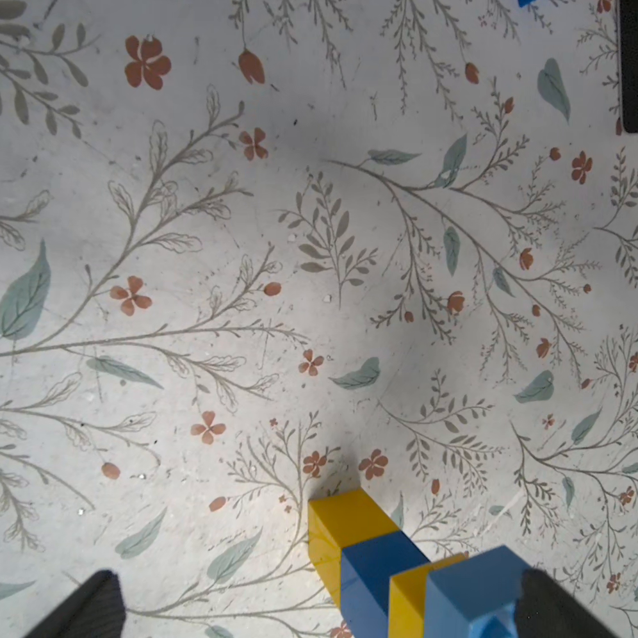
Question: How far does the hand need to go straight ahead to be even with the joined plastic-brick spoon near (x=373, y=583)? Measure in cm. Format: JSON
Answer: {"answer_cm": 5.2}

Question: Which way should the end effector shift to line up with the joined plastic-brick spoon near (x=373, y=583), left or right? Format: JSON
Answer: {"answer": "right"}

